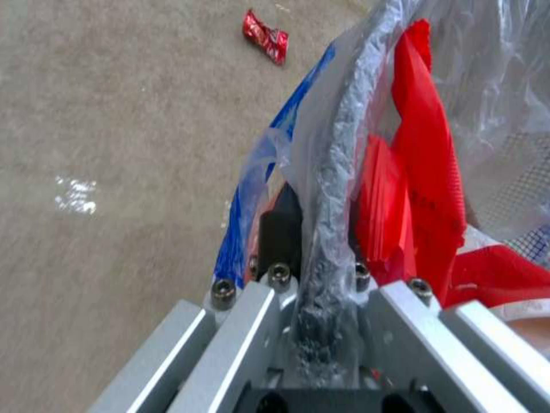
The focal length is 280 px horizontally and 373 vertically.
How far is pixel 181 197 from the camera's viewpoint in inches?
19.64

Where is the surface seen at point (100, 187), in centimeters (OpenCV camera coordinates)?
(-28.6, -2.3, 45.7)

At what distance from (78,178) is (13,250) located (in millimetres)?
111

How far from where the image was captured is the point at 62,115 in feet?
1.547

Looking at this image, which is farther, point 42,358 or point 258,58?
point 258,58

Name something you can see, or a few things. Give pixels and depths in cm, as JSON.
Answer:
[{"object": "crushed red can", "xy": [264, 37], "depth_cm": 66.9}]

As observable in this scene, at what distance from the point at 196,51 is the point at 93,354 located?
0.481 metres

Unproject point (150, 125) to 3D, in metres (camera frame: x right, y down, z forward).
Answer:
(-0.234, -0.112, 0.523)

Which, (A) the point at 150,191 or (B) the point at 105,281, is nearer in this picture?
(B) the point at 105,281

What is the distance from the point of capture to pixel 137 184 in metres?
0.479

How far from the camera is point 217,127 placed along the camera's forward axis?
0.575 m

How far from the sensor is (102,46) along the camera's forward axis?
0.544 m

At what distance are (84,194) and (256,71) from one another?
0.409 metres

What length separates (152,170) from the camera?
0.497m

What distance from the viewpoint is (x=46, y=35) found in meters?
0.510

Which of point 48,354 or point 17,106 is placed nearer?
point 48,354

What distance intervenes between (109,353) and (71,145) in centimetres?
26.2

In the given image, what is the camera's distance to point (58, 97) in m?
0.480
